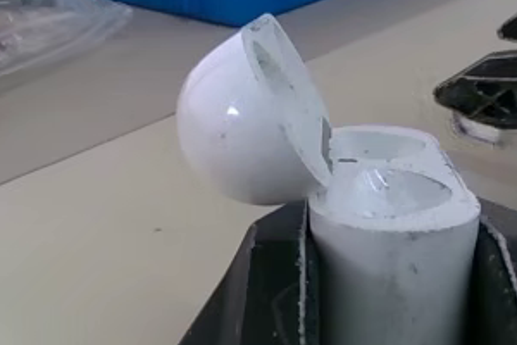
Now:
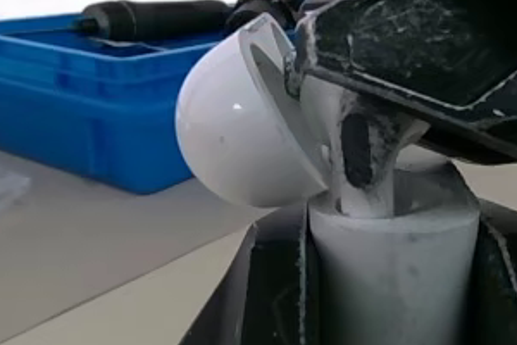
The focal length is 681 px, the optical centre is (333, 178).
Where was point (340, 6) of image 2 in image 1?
moved
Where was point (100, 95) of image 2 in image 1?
out of view
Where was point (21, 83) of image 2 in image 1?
out of view
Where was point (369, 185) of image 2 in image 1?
moved
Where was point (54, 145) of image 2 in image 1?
out of view
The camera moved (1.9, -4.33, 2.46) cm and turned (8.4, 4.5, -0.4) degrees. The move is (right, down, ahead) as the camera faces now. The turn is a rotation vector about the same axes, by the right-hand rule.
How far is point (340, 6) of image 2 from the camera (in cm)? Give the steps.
Same point in image 1: it moved, so can't triangulate
Estimated depth ≈ 6.5 cm
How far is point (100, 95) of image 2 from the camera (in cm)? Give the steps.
Same point in image 1: out of view, so can't triangulate
Estimated depth ≈ 40.9 cm
